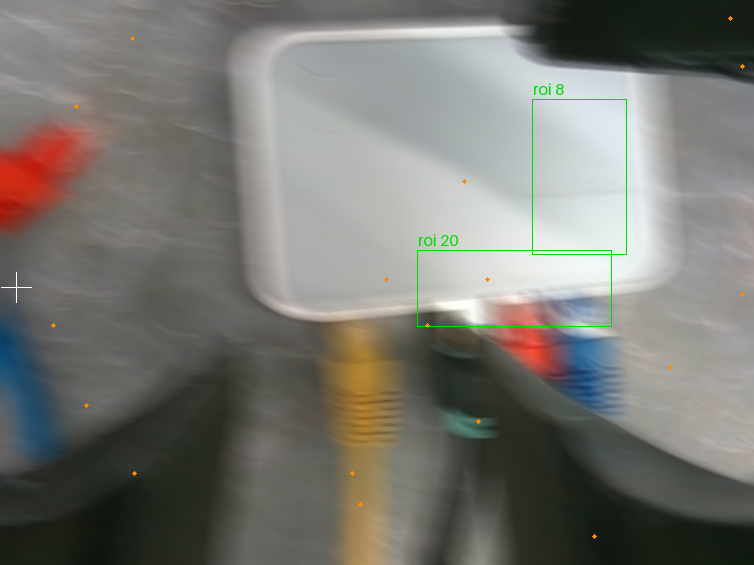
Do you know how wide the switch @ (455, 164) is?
Width-wise, the switch @ (455, 164) comes in at 2.8 in.
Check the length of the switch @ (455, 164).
The longest visible dimension of the switch @ (455, 164) is 4.1 in.
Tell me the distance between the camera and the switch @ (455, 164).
The range from the camera to the switch @ (455, 164) is 6.5 in.
